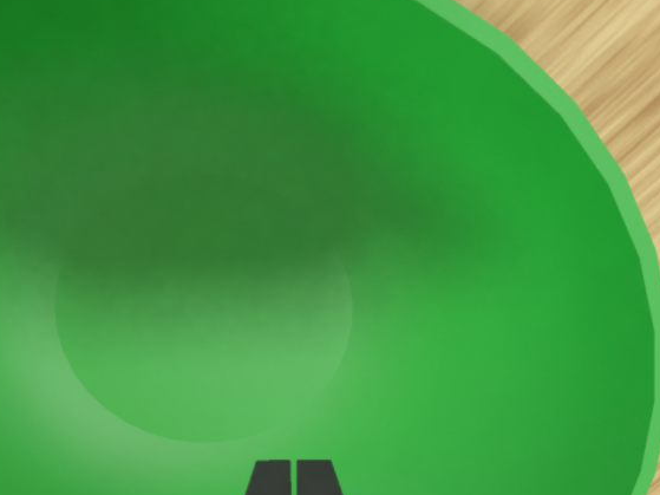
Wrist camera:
Depth of the bowl at (240, 252) from the viewer? Report lengths in centimetres. Just the number. -> 18.1
How far into the scene is pixel (622, 47), counting from the camera? Report lengths in centimetres. Just the number. -> 17.7
From where the camera is, is pixel (25, 102) the more distant one compared to pixel (430, 418)? -> no
camera to pixel (170, 249) distance pls
Report lengths in centimetres. Just the number. -> 17.9
Measured from the camera, is pixel (143, 150) farther than pixel (247, 21)? -> yes
